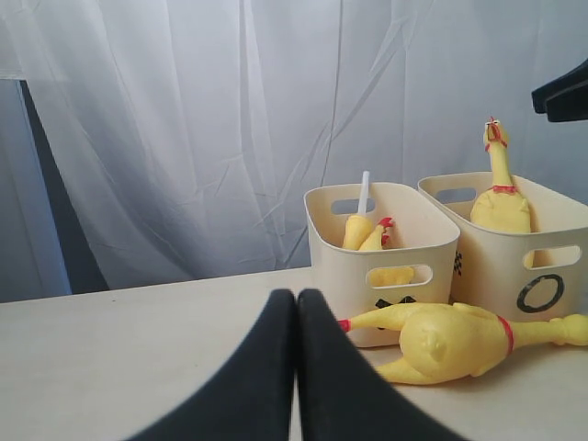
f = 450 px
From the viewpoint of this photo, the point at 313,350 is 8.5cm away.
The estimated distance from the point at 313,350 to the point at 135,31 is 80.0cm.
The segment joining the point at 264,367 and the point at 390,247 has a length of 71.8cm.
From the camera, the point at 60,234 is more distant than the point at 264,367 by 93.2cm.
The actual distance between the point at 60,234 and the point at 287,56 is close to 64.1cm.
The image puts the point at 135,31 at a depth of 77.1cm.
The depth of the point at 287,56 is 79.2cm.
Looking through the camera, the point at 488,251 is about 56.4cm away.
